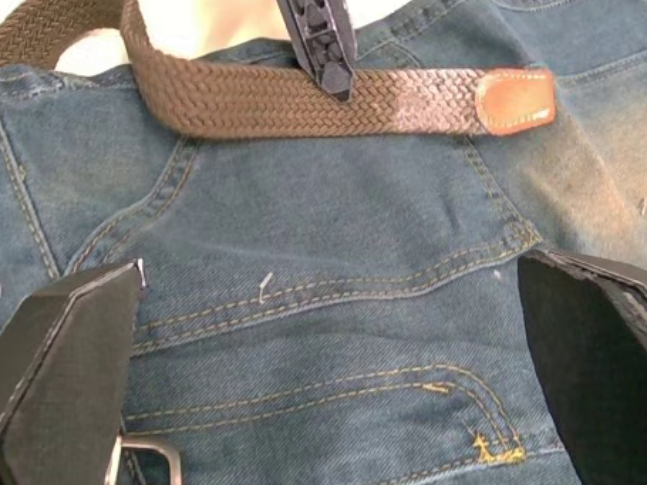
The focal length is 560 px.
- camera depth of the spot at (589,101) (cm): 28.2
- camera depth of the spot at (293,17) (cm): 21.1
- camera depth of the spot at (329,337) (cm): 19.3
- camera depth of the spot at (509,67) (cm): 26.8
